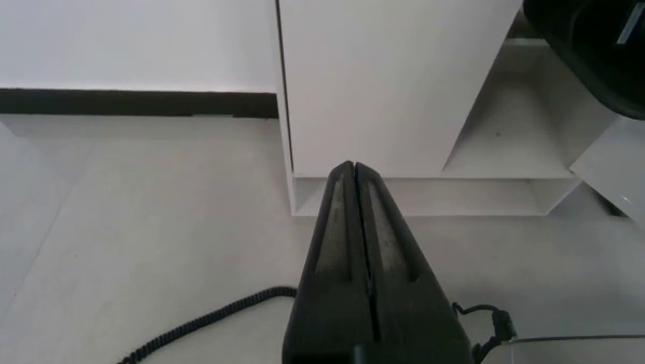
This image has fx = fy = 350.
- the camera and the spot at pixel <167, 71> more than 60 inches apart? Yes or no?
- no
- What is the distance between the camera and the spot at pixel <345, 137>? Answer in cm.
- 42.1 centimetres
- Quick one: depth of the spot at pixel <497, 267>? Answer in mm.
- 527 millimetres
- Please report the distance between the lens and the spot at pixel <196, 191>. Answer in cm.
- 57.6 centimetres
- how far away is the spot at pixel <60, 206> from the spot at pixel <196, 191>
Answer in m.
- 0.207 metres
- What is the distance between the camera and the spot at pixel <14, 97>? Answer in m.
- 0.619 metres
